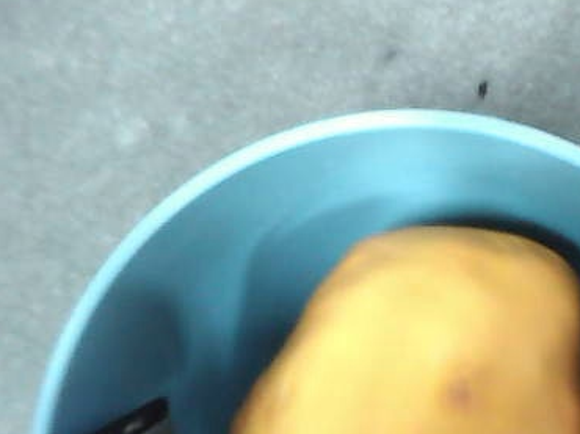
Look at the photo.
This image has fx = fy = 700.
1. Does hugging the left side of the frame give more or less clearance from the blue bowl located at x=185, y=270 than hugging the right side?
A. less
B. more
A.
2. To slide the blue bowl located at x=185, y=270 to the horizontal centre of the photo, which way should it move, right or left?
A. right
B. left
A.
